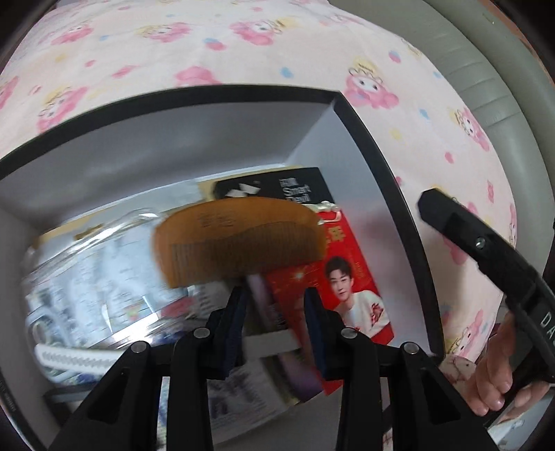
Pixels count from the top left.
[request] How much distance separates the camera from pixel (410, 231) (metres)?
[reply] Maybe 0.130 m.
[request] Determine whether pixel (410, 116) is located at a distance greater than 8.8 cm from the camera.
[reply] yes
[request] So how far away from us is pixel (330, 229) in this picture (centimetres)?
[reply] 17.2 cm or so.
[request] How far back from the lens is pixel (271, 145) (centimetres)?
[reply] Its depth is about 18.7 cm.
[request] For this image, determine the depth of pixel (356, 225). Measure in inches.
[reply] It's 7.0 in away.
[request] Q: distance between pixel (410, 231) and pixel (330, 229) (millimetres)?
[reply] Best guess: 66 mm.
